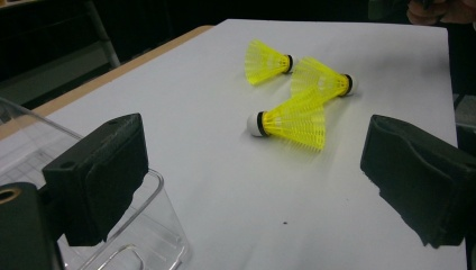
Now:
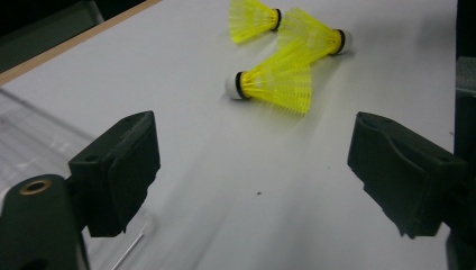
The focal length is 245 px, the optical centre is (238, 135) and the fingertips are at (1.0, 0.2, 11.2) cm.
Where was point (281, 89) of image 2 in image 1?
[299, 127]
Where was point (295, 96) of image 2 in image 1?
[312, 134]
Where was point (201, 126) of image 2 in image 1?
[226, 161]
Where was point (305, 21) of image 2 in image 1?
[316, 68]
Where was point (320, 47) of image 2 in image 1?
[330, 90]
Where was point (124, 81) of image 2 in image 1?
[149, 119]
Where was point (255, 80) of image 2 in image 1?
[275, 119]
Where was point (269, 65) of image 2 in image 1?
[288, 106]
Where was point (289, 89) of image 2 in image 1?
[306, 128]
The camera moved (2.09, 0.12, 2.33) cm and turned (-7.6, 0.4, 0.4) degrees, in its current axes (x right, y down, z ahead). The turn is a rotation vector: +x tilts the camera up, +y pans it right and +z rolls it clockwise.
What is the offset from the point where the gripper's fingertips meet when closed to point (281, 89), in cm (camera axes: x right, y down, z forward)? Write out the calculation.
In image 1: (299, 127)
Lens distortion: small
With the camera's turn undone = (299, 127) rotated by (7.6, -0.4, -0.4) degrees = (298, 94)
Parallax in x = 298 − 281 = 17 px
Pixels from centre = 298 − 238 = 60 px
Depth = (focal length × move right − pixels from centre × move ahead) ÷ parallax = (245 × 2.09 − 60 × 2.33) ÷ 17 = (512.05 − 139.8) ÷ 17 = 372.25 ÷ 17 = 21.9 cm
Right of the camera = (x − centre x) × depth ÷ focal length = (281 − 238) × 21.9 ÷ 245 = 3.8 cm
Down from the camera = (y − centre y) × depth ÷ focal length = (89 − 135) × 21.9 ÷ 245 = -4.1 cm
Offset = (right, down, depth) − fingertips = (3.8, -4.1, 21.9) − (1.0, 0.2, 11.2) = (2.8, -4.3, 10.7) cm
Between the fingers? no
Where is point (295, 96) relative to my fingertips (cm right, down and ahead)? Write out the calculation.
In image 1: (312, 134)
Lens distortion: small
With the camera's turn undone = (312, 134) rotated by (7.6, -0.4, -0.4) degrees = (311, 101)
Parallax in x = 311 − 295 = 16 px
Pixels from centre = 311 − 238 = 73 px
Depth = (focal length × move right − pixels from centre × move ahead) ÷ parallax = (245 × 2.09 − 73 × 2.33) ÷ 16 = (512.05 − 170.09) ÷ 16 = 341.96 ÷ 16 = 21.4 cm
Right of the camera = (x − centre x) × depth ÷ focal length = (295 − 238) × 21.4 ÷ 245 = 5.0 cm
Down from the camera = (y − centre y) × depth ÷ focal length = (96 − 135) × 21.4 ÷ 245 = -3.4 cm
Offset = (right, down, depth) − fingertips = (5.0, -3.4, 21.4) − (1.0, 0.2, 11.2) = (4.0, -3.6, 10.2) cm
Between the fingers? no
